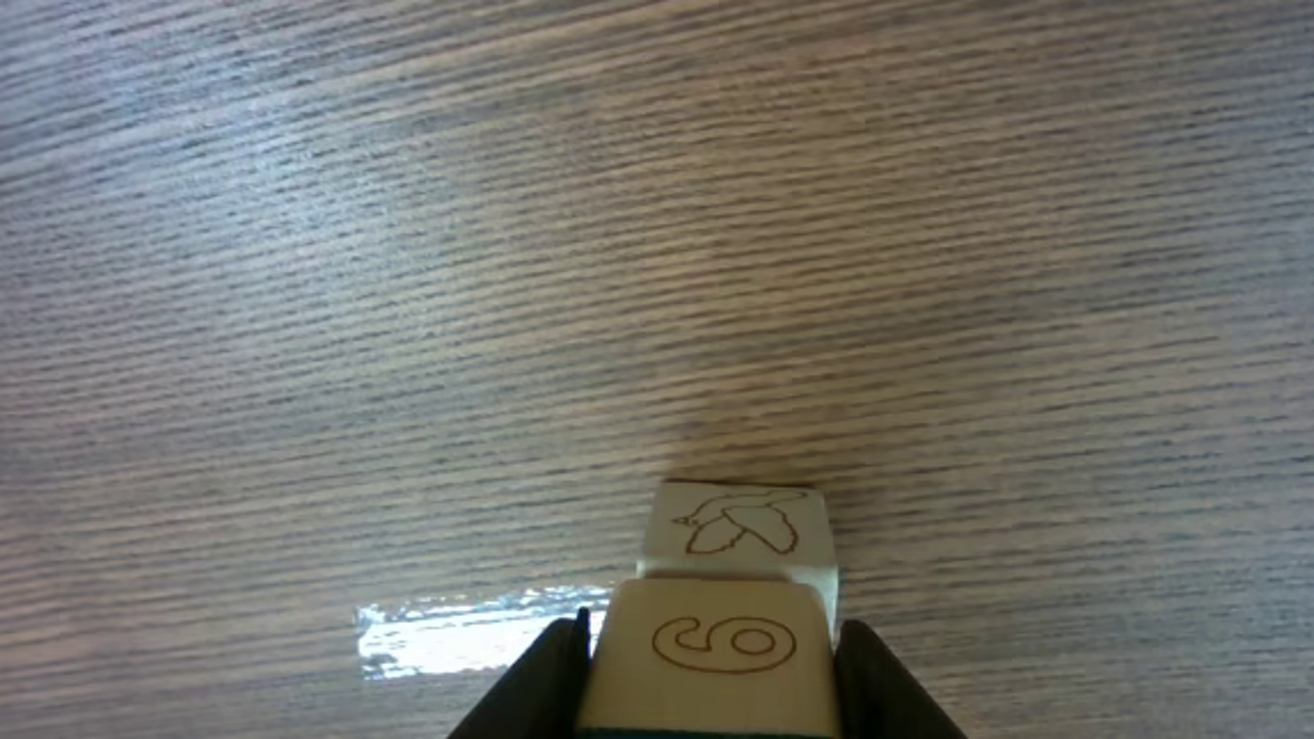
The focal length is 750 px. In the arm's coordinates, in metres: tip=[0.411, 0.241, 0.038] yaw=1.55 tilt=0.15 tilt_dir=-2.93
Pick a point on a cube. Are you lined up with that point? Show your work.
Cube: pixel (731, 531)
Where the gripper would land: (710, 656)
Gap right in the picture ≈ 0.002 m
Gap up in the picture ≈ 0.001 m
Picture right, in the arm's axes = (cos(yaw), sin(yaw)) = (cos(1.55), sin(1.55)) = (0.021, 1.000)
Picture up, in the arm's axes = (-sin(yaw), cos(yaw)) = (-1.000, 0.021)
Move = gap right × picture right + gap up × picture up = 0.002 × (0.021, 1.000) + 0.001 × (-1.000, 0.021) = (-0.001, 0.002) m
New position = tip + move = (0.411, 0.241) + (-0.001, 0.002) = (0.410, 0.243) m
Length of the move = √((-0.001)² + 0.002²) = 0.002 m
Lined up (within 0.02 m)? 0.002 < 0.02, so yes
